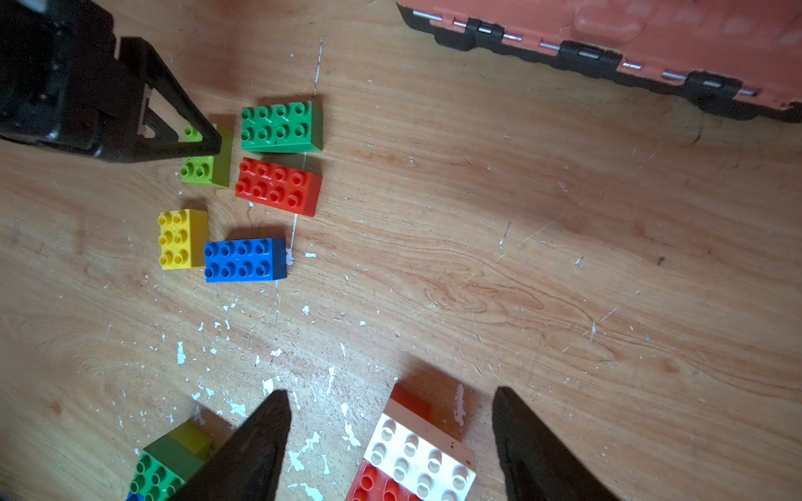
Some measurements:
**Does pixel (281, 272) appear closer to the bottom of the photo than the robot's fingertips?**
No.

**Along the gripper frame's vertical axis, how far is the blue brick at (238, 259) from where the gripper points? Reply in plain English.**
The gripper's vertical error to the blue brick at (238, 259), expressed in its own frame, is 2.7 cm down.

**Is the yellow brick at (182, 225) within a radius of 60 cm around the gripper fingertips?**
Yes

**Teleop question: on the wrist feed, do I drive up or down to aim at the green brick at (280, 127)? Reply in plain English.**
In this camera frame, the fingers aim at the green brick at (280, 127) once they move up.

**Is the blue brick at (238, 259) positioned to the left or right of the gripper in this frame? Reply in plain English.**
Relative to my fingers, the blue brick at (238, 259) is on my left.

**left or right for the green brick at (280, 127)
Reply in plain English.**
The lateral correction needed for the green brick at (280, 127) is to the left.

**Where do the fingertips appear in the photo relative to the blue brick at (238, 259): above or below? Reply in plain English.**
In the photo, the fingertips are below the blue brick at (238, 259).

